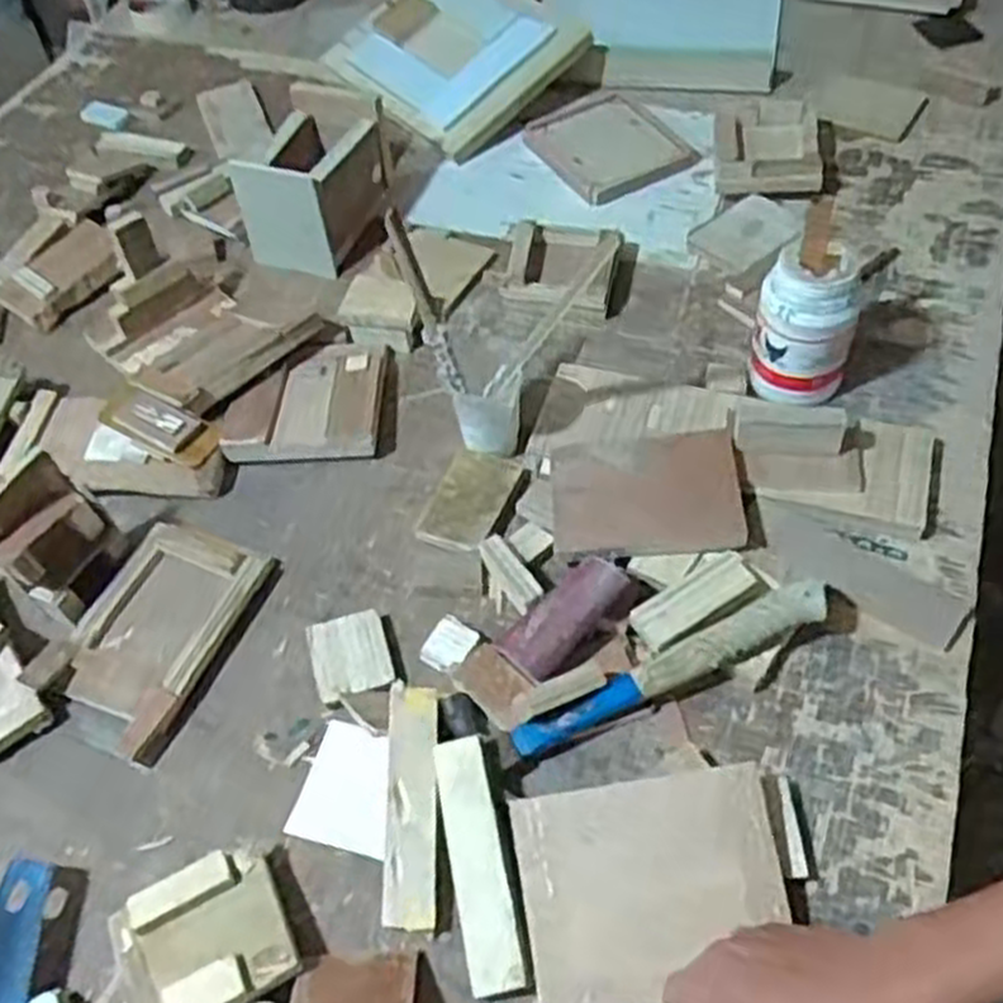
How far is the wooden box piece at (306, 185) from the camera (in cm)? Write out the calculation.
Opposite edges: (306, 114), (307, 274)
Real size ≈ 16.4 cm
Apparent size = √((307 − 306)² + (274 − 114)²) = 160 px
Focal length ≈ 970 px
Distance from the camera = focal length × real size ÷ apparent size = 970 × 16.4 ÷ 160 = 99.4 cm
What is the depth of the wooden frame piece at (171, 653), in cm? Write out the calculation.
Opposite edges: (230, 542), (103, 746)
Real size ≈ 18.6 cm
Apparent size = √((230 − 103)² + (746 − 542)²) = 240 px
Distance from the camera = focal length × real size ÷ apparent size = 970 × 18.6 ÷ 240 = 75.2 cm
